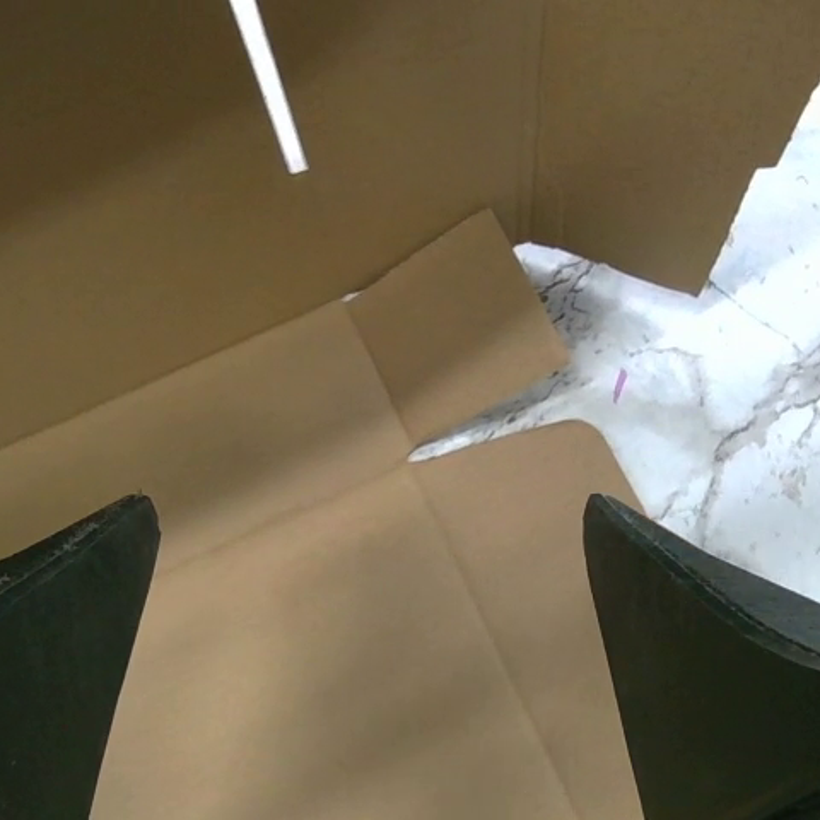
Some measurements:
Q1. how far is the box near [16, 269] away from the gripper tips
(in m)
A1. The Euclidean distance from the gripper fingertips to the box near [16, 269] is 0.107 meters.

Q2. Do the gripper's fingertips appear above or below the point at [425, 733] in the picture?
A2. In the picture, the gripper's fingertips are above the point at [425, 733].

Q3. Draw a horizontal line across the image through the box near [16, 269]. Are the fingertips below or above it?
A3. In the image, the fingertips are below the box near [16, 269].

